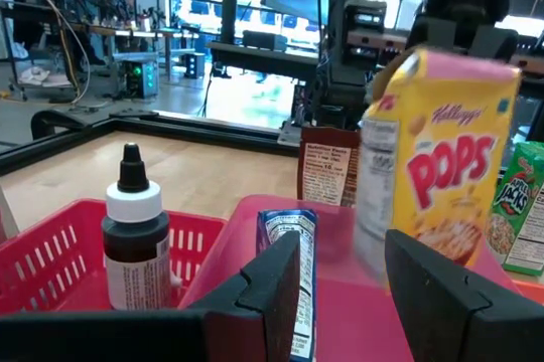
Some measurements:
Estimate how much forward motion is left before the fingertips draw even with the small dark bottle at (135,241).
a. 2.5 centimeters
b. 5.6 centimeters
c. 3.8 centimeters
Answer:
b
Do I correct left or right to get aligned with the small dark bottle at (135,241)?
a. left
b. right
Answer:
a
